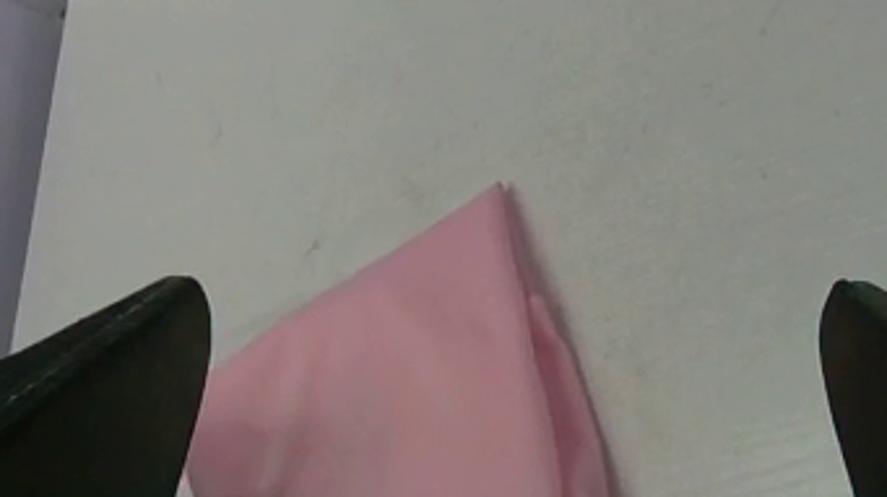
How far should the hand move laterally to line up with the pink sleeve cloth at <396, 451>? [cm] Something like 5.5 centimeters to the left.
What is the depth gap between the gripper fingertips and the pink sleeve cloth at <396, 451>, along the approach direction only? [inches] 5.2 inches from the fingertips.
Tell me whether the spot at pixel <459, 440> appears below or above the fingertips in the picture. The spot at pixel <459, 440> appears below the fingertips in the picture.
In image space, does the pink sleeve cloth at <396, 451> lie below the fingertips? Yes.
